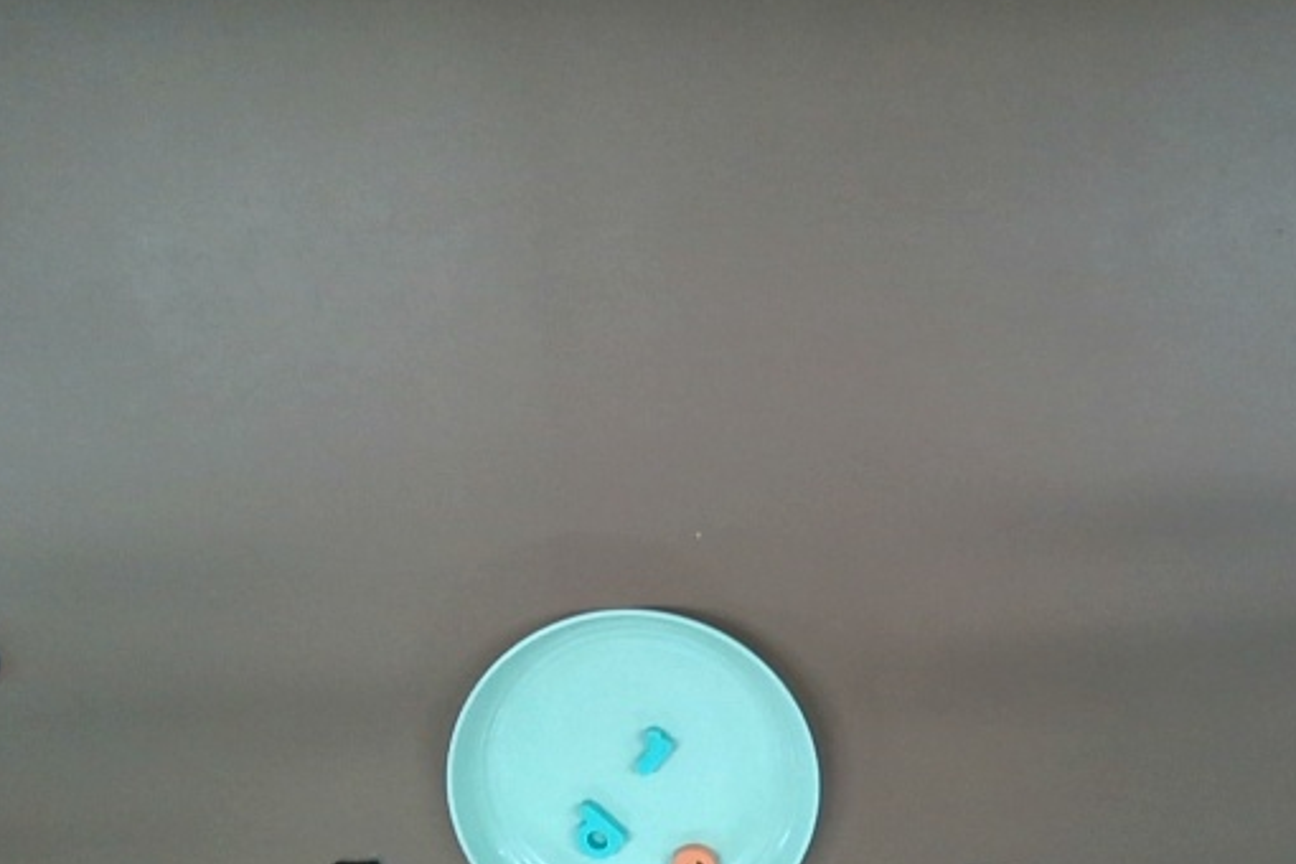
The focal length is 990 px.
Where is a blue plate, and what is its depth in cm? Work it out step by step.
Position in the image: (626, 738)
Opposite edges: (448, 782), (816, 782)
Size in pixels = 816 - 448 = 368 px
Physical size ≈ 19.7 cm
Depth = focal length × physical size / size in pixels = 990 × 19.7 / 368 = 53.0 cm
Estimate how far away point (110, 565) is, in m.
0.53
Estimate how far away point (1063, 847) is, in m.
0.55
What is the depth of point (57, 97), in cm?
48.4
